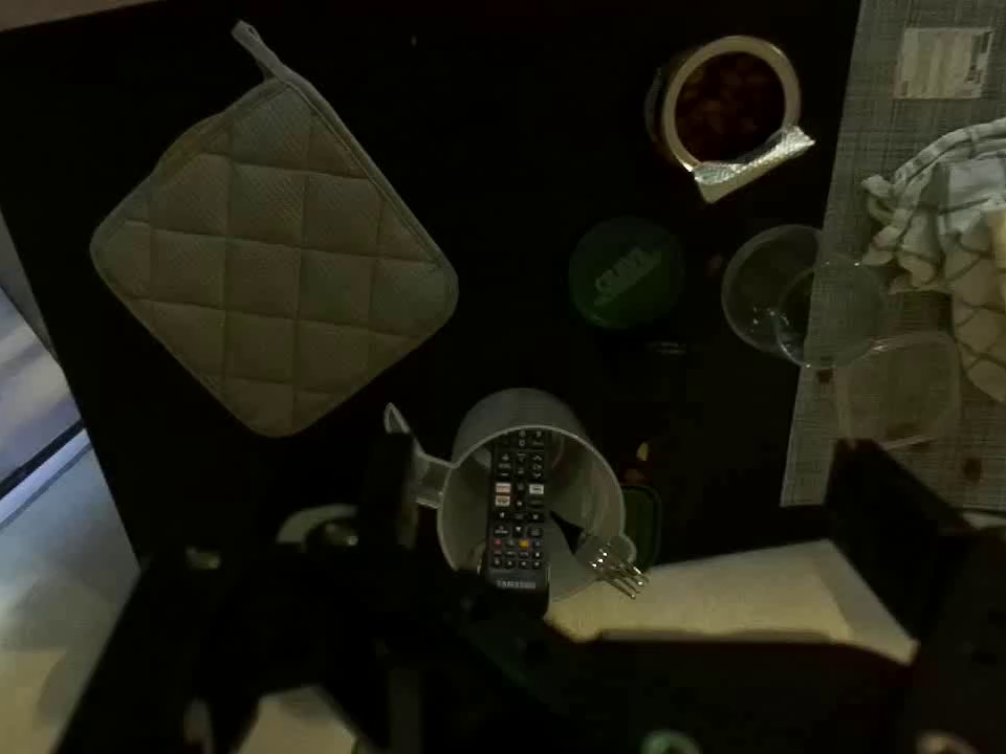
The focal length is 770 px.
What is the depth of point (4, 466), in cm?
109.2
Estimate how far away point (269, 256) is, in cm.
55.6
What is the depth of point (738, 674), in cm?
9.0
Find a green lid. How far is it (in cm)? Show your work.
Pixel: (626, 273)
Endpoints: (567, 273), (684, 273)
Size in the image = 684 - 567 = 117 px
Physical size: about 8.8 cm
Distance = focal length * physical size / size in the image = 770 * 8.8 / 117 = 57.9 cm
